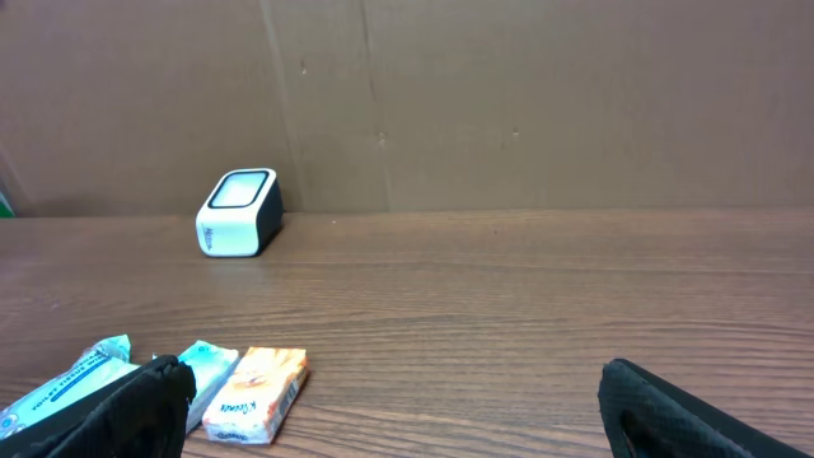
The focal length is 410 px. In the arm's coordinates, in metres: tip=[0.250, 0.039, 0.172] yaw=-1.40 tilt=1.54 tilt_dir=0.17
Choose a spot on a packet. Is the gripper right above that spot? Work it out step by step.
Packet: at (247, 411)
Going straight down, the gripper lands: below the image
Error right in the image ≈ -0.127 m
Error up in the image ≈ 0.131 m
Image right, in the arm's axes = (cos(yaw), sin(yaw)) = (cos(-1.40), sin(-1.40)) = (0.170, -0.985)
Image up, in the arm's axes = (-sin(yaw), cos(yaw)) = (0.985, 0.170)
Move = error right * image right + error up * image up = -0.127 * (0.170, -0.985) + 0.131 * (0.985, 0.170) = (0.107, 0.147) m
Target = tip + move = (0.250, 0.039) + (0.107, 0.147) = (0.357, 0.186) m
Distance to move = sqrt(0.107^2 + 0.147^2) = 0.182 m
Lined up (within 0.02 m)? 0.182 >= 0.02, so no
